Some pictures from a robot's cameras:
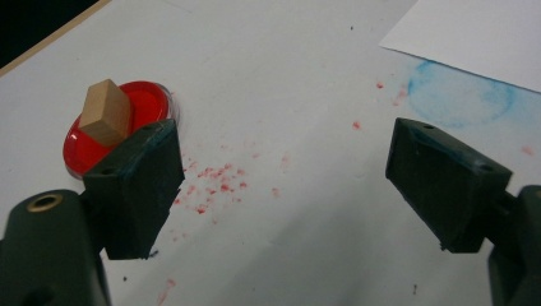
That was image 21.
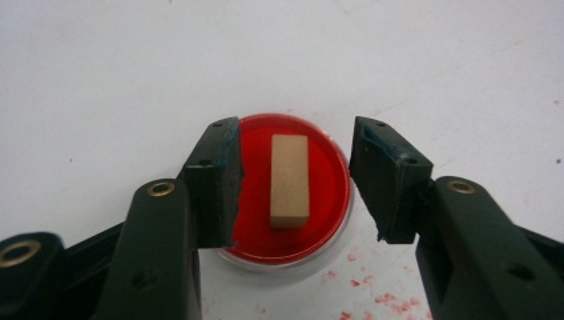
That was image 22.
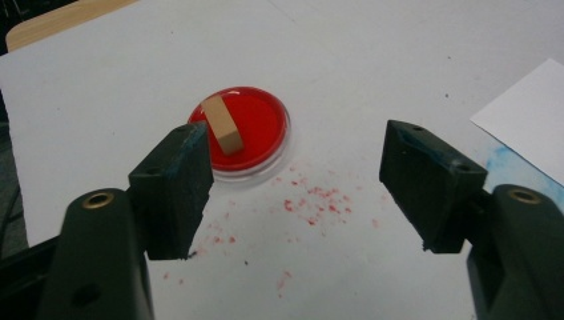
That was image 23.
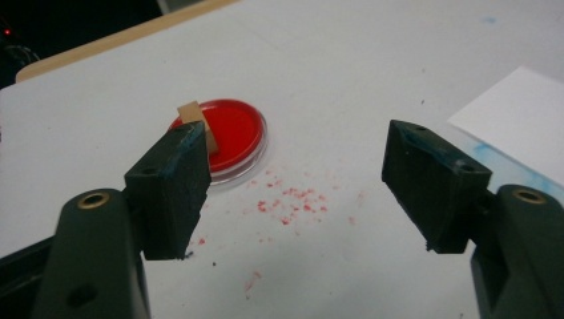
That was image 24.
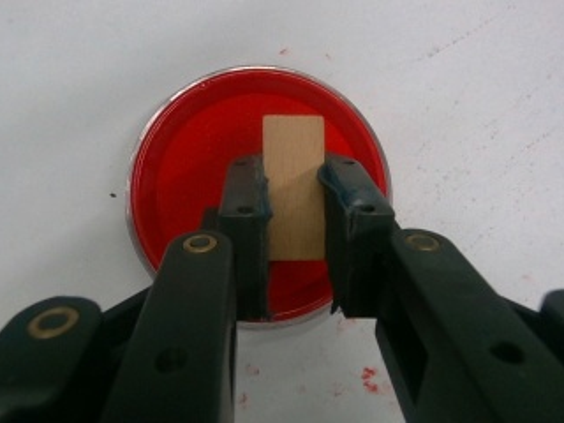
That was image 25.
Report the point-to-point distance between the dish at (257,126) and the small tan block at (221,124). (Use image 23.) 3.3 centimetres
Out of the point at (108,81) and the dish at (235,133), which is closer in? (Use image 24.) the dish at (235,133)
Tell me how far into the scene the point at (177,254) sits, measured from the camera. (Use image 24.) 7.9 centimetres
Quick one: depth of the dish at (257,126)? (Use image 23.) 21.3 centimetres
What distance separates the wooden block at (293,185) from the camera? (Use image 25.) 9.9 centimetres
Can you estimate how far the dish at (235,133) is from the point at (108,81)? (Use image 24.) 19.1 centimetres
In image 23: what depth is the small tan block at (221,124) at 18.7 centimetres
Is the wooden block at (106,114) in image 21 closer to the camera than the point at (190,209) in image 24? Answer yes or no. no
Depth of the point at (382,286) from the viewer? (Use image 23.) 16.5 centimetres
